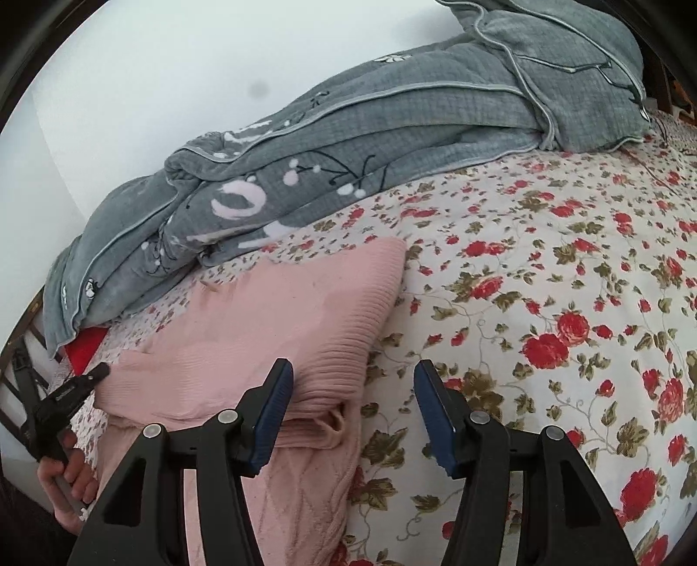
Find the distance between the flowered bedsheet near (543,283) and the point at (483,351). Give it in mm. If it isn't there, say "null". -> 62 mm
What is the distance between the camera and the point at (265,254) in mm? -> 376 mm
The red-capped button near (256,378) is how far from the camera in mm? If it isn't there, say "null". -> null
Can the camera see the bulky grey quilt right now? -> yes
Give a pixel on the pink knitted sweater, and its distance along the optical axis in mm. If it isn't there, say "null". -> (282,314), 227 mm
